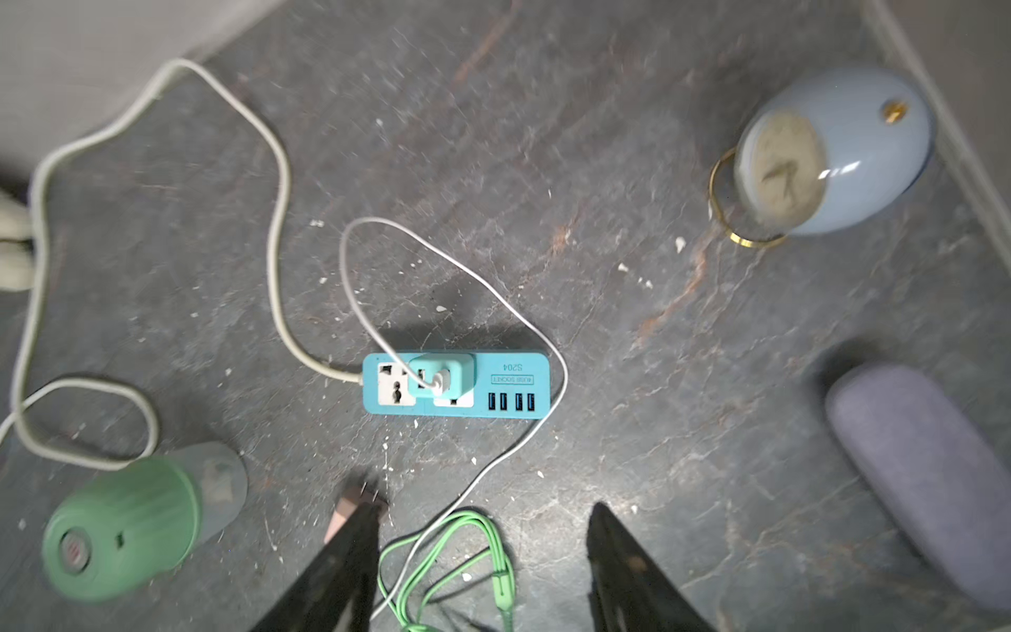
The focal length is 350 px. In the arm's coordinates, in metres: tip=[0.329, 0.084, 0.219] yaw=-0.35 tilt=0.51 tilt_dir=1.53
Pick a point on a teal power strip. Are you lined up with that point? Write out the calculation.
Teal power strip: at (511, 393)
Where the gripper would land: (528, 392)
Offset right in the picture ≈ -0.014 m
Offset up in the picture ≈ -0.002 m
Picture right, in the arm's axes = (cos(yaw), sin(yaw)) = (cos(-0.35), sin(-0.35)) = (0.939, -0.343)
Picture up, in the arm's axes = (-sin(yaw), cos(yaw)) = (0.343, 0.939)
Move = offset right × picture right + offset up × picture up = -0.014 × (0.939, -0.343) + (-0.002) × (0.343, 0.939) = (-0.014, 0.003) m
Target = tip + move = (0.329, 0.084) + (-0.014, 0.003) = (0.315, 0.087) m
Distance to move = √((-0.014)² + 0.003²) = 0.014 m
Lined up (within 0.02 m)? 0.014 < 0.02, so yes
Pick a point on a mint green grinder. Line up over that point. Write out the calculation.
Mint green grinder: at (128, 527)
Where the gripper would land: (528, 392)
Offset right in the picture ≈ -0.282 m
Offset up in the picture ≈ -0.091 m
Picture right, in the arm's axes = (cos(yaw), sin(yaw)) = (cos(-0.35), sin(-0.35)) = (0.939, -0.343)
Picture up, in the arm's axes = (-sin(yaw), cos(yaw)) = (0.343, 0.939)
Move = offset right × picture right + offset up × picture up = -0.282 × (0.939, -0.343) + (-0.091) × (0.343, 0.939) = (-0.296, 0.011) m
Target = tip + move = (0.329, 0.084) + (-0.296, 0.011) = (0.033, 0.095) m
Distance to move = √((-0.296)² + 0.011²) = 0.296 m
Lined up before the move (within 0.02 m)? 0.296 ≥ 0.02, so no
